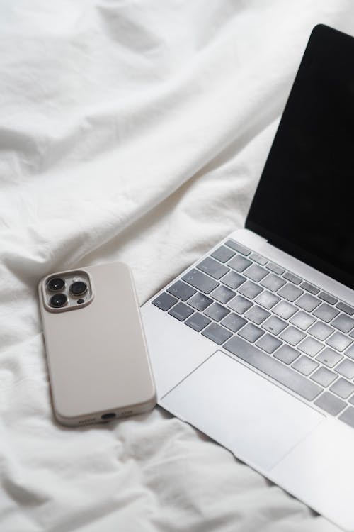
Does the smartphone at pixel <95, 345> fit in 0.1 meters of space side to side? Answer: Yep.
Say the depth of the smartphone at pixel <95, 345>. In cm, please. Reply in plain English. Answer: The smartphone at pixel <95, 345> is at a depth of 86.6 centimeters.
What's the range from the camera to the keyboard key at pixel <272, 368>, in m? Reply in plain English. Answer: The keyboard key at pixel <272, 368> sits 0.876 meters from the camera.
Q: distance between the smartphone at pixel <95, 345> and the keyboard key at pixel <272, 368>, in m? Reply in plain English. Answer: The segment joining the smartphone at pixel <95, 345> and the keyboard key at pixel <272, 368> has a length of 0.146 meters.
